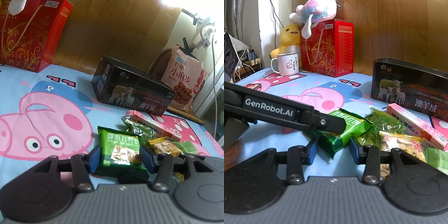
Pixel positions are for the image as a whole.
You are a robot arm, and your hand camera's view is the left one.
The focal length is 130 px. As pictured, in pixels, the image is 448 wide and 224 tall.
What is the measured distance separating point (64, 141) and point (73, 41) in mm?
352

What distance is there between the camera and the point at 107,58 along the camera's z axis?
0.297 metres

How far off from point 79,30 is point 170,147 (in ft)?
1.366

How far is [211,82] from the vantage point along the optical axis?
57.9 centimetres

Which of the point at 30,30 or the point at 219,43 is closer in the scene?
the point at 30,30

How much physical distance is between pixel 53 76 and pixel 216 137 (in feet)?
2.607

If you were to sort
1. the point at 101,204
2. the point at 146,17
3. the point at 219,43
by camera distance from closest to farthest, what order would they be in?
the point at 101,204
the point at 146,17
the point at 219,43

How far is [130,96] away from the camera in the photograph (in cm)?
28.9

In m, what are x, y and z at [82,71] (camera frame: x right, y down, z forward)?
(-0.099, -0.135, 0.409)

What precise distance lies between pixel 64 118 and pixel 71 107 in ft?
0.117

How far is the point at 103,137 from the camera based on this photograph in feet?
0.519

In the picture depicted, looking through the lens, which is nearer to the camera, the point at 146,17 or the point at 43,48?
the point at 43,48

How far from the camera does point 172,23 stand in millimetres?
362

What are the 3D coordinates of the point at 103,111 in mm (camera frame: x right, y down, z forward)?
(-18, -1, 252)

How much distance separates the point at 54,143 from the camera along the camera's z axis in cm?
14.6

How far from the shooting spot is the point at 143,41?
402 mm

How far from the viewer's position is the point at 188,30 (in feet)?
1.335
